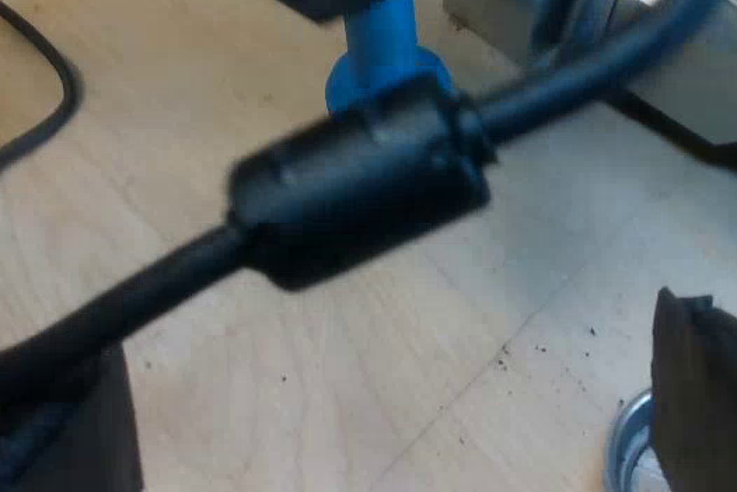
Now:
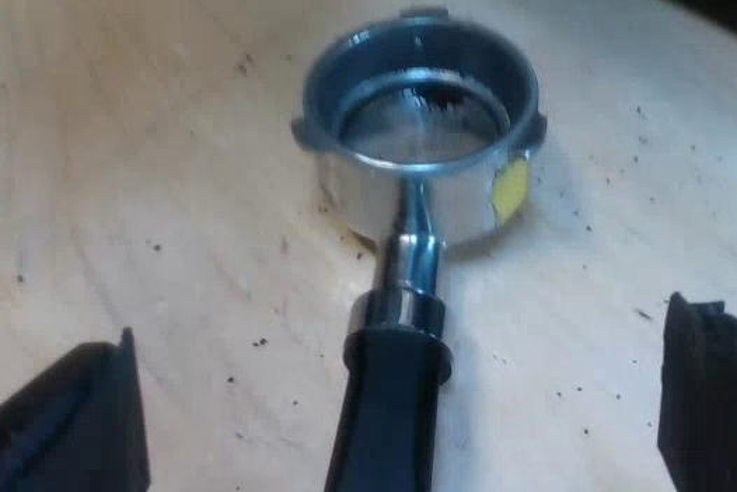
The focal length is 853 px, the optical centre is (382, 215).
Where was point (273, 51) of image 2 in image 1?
[527, 339]
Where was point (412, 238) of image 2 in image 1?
out of view
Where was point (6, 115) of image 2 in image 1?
[289, 409]
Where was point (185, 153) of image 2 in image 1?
[457, 462]
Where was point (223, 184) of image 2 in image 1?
out of view
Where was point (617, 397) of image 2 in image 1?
out of view
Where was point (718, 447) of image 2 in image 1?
on the gripper
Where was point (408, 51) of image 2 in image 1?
hidden
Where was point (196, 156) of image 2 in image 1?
[468, 466]
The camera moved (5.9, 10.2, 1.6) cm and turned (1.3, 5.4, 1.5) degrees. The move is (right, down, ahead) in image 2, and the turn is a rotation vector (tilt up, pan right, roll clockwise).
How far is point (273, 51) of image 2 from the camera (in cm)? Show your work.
In image 1: (527, 339)
Lens distortion: small
With the camera's turn undone = (527, 339) rotated by (-1.3, -5.4, -1.5) degrees = (449, 355)
Parallax in y = 355 - 51 = 304 px
Pixels from centre = 355 - 215 = 140 px
Depth = (focal length × move down - pixels from centre × move ahead) / parallax = (853 × 10.2 - 140 × 1.6) / 304 = (8700.6 - 224) / 304 = 8476.6 / 304 = 27.9 cm
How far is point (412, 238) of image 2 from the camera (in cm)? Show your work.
In image 1: out of view, so can't triangulate
Estimated depth ≈ 21.0 cm
